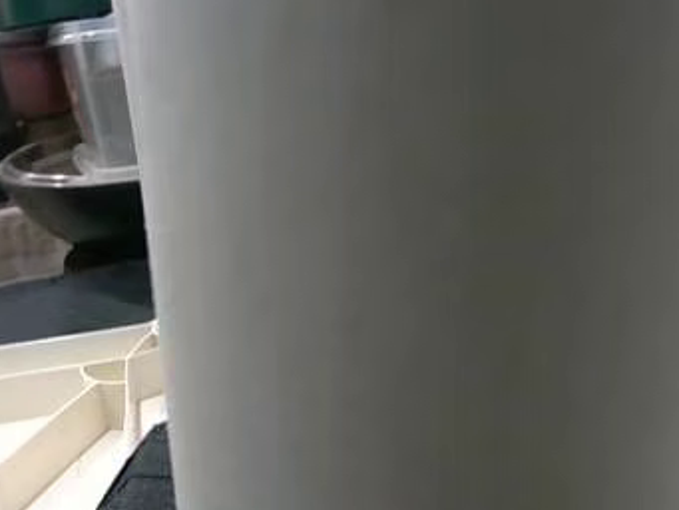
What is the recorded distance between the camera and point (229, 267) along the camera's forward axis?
5.1 cm

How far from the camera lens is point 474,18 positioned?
1.70 inches

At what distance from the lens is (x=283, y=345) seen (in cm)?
5.1

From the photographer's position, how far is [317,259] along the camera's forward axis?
0.049 m

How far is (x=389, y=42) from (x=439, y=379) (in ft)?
0.065

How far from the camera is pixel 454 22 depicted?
0.043 metres

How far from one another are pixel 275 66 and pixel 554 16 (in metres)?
0.015

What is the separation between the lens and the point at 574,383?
5.0 centimetres

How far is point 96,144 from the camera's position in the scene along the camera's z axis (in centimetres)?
74.7

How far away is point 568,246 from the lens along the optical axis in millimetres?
47

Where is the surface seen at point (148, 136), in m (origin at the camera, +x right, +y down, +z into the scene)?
(-0.013, -0.008, 0.053)

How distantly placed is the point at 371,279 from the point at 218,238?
0.010 metres

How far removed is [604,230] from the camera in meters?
0.047

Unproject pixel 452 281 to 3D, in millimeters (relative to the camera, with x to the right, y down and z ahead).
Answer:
(7, 2, 48)

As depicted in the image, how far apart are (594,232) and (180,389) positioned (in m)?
0.030

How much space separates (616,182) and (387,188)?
1.3 centimetres

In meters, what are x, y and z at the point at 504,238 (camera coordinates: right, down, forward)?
(0.009, -0.001, 0.047)
